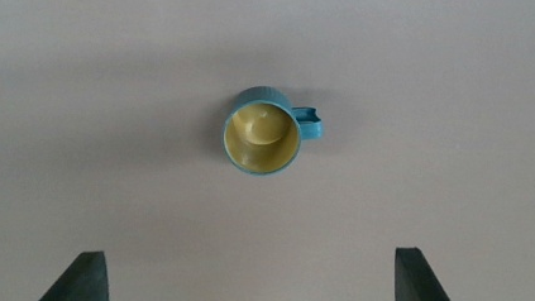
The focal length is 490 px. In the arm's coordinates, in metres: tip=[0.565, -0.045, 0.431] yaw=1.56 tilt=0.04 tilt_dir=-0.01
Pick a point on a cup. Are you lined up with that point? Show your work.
Cup: at (264, 132)
Spot straight below the gripper: (271, 72)
Gap right in the image ~ -0.009 m
Gap up in the image ~ -0.072 m
Image right, in the arm's axes = (cos(yaw), sin(yaw)) = (cos(1.56), sin(1.56)) = (0.011, 1.000)
Image up, in the arm's axes = (-sin(yaw), cos(yaw)) = (-1.000, 0.011)
Move = gap right * image right + gap up * image up = -0.009 * (0.011, 1.000) + (-0.072) * (-1.000, 0.011) = (0.072, -0.010) m
Target = tip + move = (0.565, -0.045) + (0.072, -0.010) = (0.637, -0.055) m
Length of the move = sqrt(0.072**2 + (-0.010)**2) = 0.073 m
Lined up (within 0.02 m)? 0.073 >= 0.02, so no
